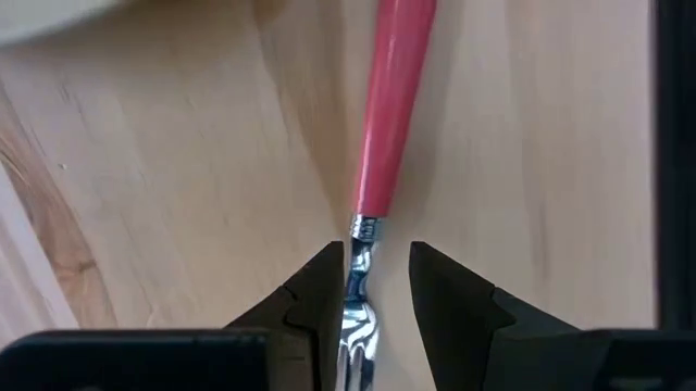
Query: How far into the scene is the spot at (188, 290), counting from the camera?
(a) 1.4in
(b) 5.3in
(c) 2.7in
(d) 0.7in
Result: b
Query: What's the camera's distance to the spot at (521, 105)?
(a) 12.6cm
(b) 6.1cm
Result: a
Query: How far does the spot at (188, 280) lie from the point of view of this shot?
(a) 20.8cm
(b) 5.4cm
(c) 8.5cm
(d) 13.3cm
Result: d
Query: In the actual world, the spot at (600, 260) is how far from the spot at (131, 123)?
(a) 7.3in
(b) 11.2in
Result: a
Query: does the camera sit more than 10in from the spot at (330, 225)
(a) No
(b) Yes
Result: a
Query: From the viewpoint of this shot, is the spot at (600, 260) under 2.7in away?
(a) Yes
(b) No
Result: b
